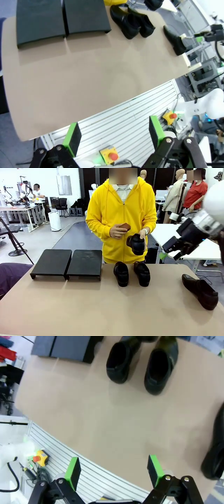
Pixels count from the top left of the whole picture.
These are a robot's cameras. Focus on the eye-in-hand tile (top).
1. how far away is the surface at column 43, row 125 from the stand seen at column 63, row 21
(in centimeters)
43.4 centimeters
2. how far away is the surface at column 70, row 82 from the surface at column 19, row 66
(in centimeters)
23.5 centimeters
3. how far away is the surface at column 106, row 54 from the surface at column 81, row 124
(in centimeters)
37.1 centimeters
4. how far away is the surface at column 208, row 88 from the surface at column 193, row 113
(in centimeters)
209.4 centimeters
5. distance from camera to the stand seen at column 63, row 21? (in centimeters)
47.4 centimeters
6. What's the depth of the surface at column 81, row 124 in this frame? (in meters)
0.619 meters
